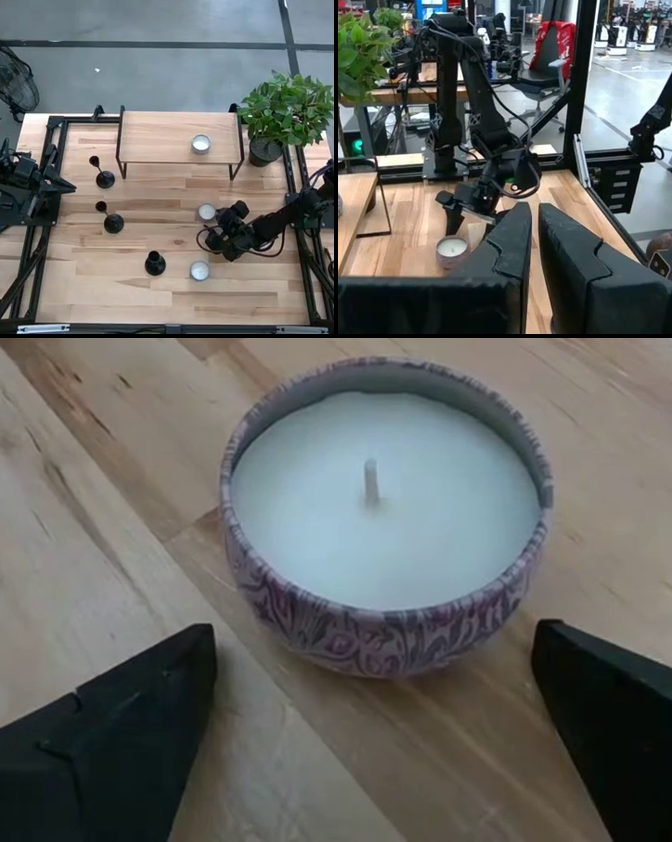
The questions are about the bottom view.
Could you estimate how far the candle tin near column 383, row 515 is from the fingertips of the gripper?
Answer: 3.3 centimeters
